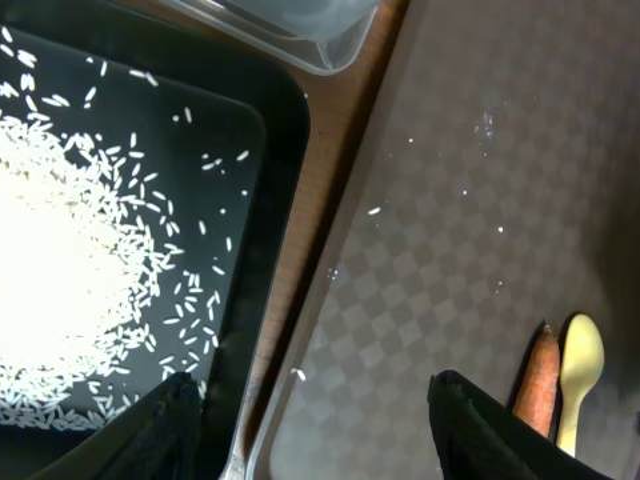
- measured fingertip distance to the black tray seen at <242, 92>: 0.147 meters.
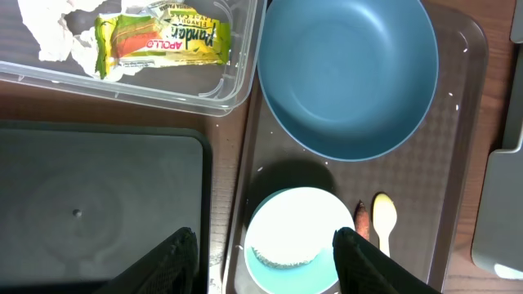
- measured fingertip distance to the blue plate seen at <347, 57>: 0.281 meters.
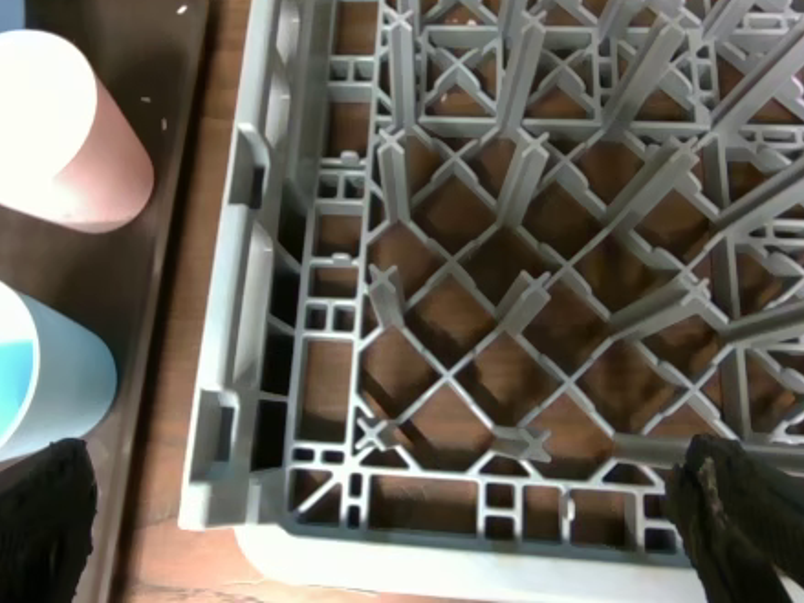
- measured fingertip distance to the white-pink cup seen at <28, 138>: 0.254 meters.
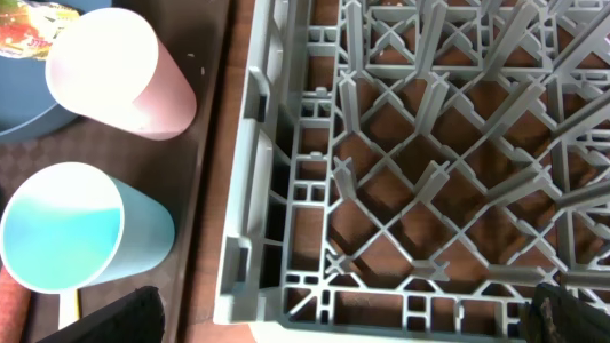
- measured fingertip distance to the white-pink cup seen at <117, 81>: 0.250 meters.
